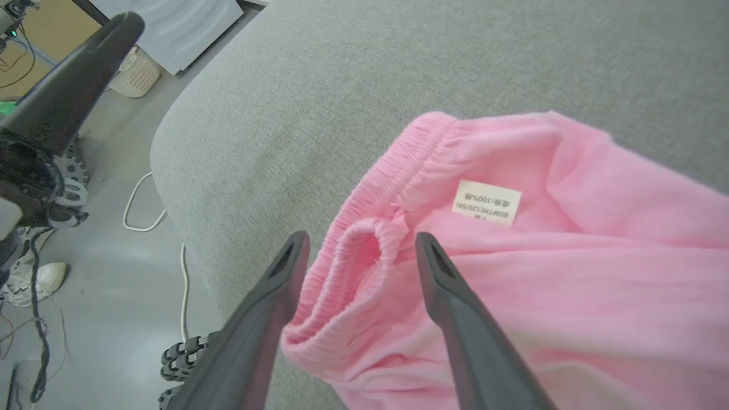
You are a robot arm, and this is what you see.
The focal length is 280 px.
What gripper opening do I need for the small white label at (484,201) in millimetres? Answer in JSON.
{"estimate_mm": 15}
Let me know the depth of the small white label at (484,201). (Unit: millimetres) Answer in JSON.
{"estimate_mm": 123}
